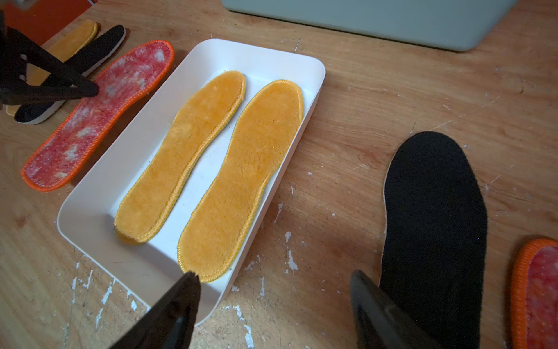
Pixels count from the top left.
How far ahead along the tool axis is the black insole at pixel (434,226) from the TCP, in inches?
2.8 inches.
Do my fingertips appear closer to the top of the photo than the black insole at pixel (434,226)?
No.
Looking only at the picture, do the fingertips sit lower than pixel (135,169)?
Yes.
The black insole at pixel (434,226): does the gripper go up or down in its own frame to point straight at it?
Down.
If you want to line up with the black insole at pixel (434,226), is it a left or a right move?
Right.
